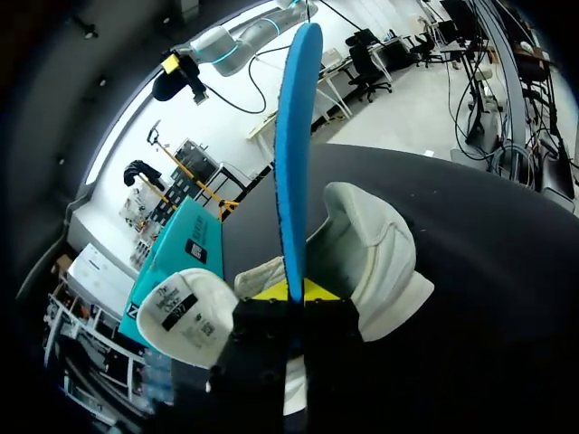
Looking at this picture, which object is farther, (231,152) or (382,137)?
(231,152)

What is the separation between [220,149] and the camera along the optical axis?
267.9 cm

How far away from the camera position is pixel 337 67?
7.867 feet

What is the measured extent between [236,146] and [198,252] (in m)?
2.721

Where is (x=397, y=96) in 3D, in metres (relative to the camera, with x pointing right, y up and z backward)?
(1.476, 1.658, -2.040)

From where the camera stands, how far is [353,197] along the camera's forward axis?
0.113 metres

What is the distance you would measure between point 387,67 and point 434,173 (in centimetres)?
422.1

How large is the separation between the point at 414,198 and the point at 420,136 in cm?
161.7

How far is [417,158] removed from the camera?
0.237m

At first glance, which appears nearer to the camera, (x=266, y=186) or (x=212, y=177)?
(x=266, y=186)

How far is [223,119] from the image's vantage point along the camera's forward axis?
2.518m

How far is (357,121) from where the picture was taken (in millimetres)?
2317

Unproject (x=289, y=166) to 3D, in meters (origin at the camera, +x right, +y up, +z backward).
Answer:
(-0.002, 0.019, -0.076)

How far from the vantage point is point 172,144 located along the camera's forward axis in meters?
2.350

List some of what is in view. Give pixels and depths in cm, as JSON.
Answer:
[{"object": "shoe", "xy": [375, 263], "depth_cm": 10.0}, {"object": "insole", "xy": [298, 136], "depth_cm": 7.4}, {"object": "white tongue", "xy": [185, 312], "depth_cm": 10.8}]

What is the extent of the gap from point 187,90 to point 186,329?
3.213 meters

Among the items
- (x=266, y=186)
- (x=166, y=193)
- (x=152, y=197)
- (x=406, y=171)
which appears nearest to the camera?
(x=406, y=171)

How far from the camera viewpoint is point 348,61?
230.5cm
